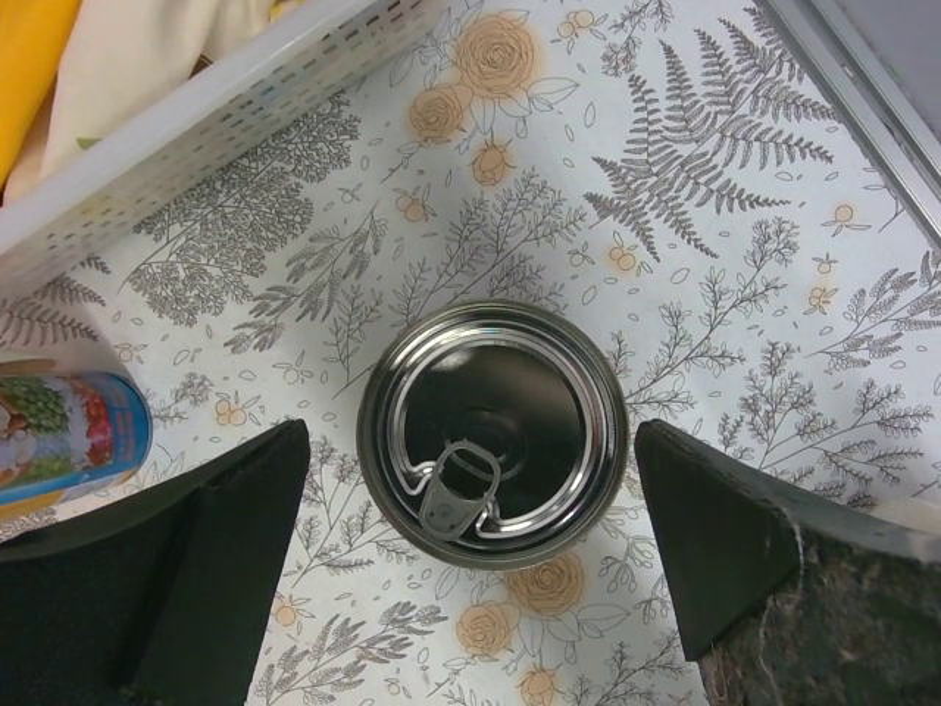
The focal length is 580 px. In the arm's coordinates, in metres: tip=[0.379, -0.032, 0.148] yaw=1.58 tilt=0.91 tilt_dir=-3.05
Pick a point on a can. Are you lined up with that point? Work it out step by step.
Can: at (491, 425)
Spot straight below the gripper: (485, 422)
Offset right in the image ≈ 0.002 m
Offset up in the image ≈ -0.002 m
Image right, in the arm's axes = (cos(yaw), sin(yaw)) = (cos(1.58), sin(1.58)) = (-0.009, 1.000)
Image up, in the arm's axes = (-sin(yaw), cos(yaw)) = (-1.000, -0.009)
Move = offset right · image right + offset up · image up = 0.002 · (-0.009, 1.000) + (-0.002) · (-1.000, -0.009) = (0.002, 0.002) m
Target = tip + move = (0.379, -0.032) + (0.002, 0.002) = (0.381, -0.030) m
Distance to move = √(0.002² + 0.002²) = 0.003 m
Lined up (within 0.02 m)? 0.003 < 0.02, so yes
